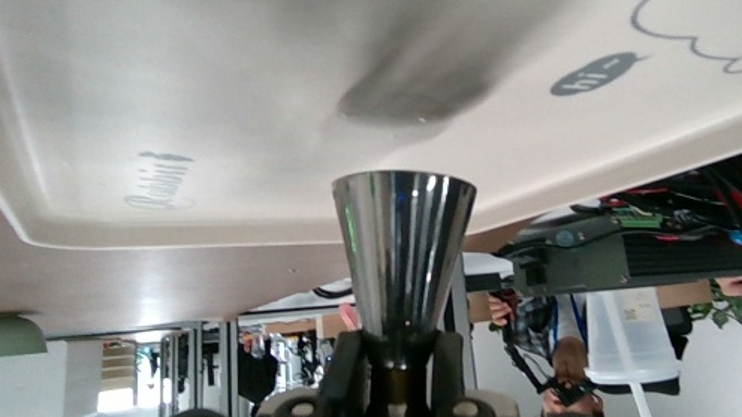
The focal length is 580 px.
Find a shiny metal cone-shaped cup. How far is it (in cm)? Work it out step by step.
Location: (404, 218)
Opposite edges: (404, 172), (404, 368)
Size in pixels = 368 − 172 = 196 px
True size ≈ 5.0 cm
Distance from the camera = focal length × true size ÷ size in pixels = 580 × 5.0 ÷ 196 = 14.8 cm
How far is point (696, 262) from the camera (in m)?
0.46
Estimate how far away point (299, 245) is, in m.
0.42
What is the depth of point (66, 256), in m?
0.35
